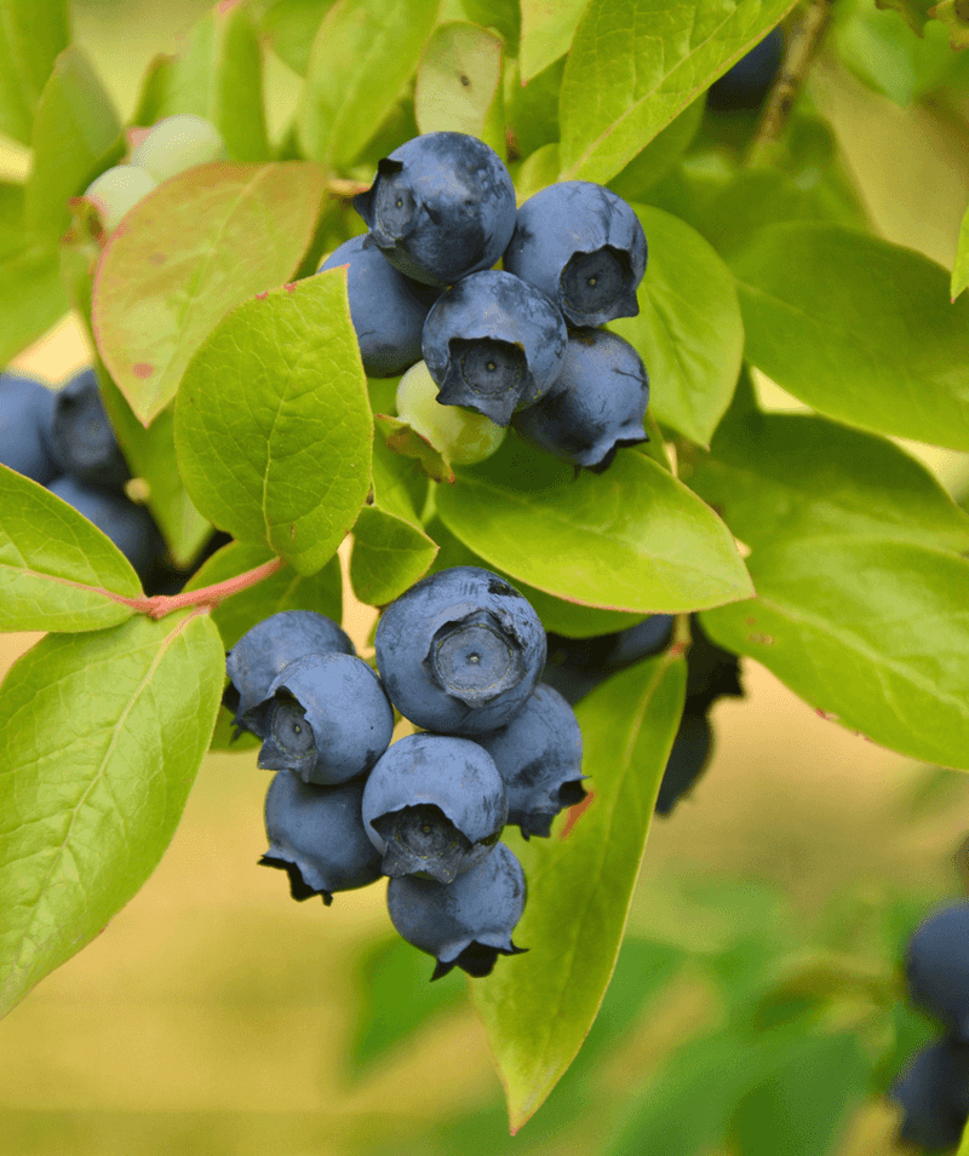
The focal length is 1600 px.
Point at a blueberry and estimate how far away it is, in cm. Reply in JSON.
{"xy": [460, 651], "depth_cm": 13.9}
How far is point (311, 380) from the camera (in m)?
0.142
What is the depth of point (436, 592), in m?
0.143
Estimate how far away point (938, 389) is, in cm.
17.2
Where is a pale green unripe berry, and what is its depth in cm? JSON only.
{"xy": [445, 420], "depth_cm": 14.8}
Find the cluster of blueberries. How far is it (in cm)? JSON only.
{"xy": [422, 774], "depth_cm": 13.9}
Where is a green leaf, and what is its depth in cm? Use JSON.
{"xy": [582, 890], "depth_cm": 17.7}
